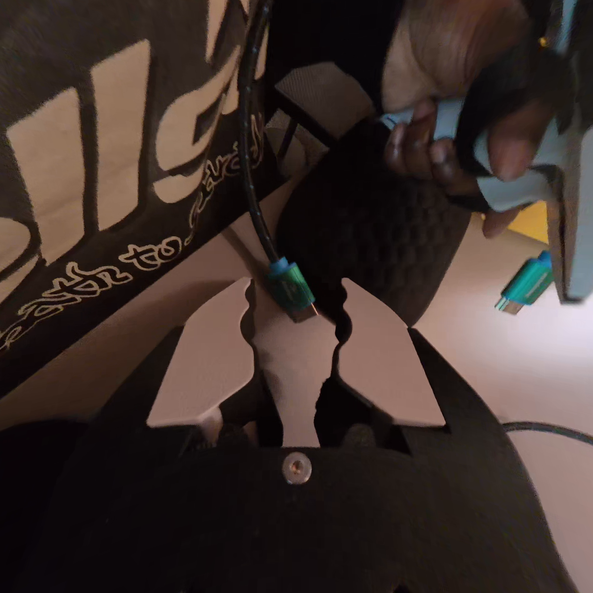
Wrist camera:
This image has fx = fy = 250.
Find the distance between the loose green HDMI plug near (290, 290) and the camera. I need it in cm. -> Close to 14.9 cm.
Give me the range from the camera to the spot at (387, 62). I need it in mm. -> About 143 mm.
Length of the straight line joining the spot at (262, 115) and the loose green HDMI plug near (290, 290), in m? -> It comes to 0.119 m.
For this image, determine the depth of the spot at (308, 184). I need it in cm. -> Depth: 16.7 cm.
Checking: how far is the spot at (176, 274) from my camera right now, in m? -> 0.141 m.
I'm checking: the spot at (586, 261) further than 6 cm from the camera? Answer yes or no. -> Yes
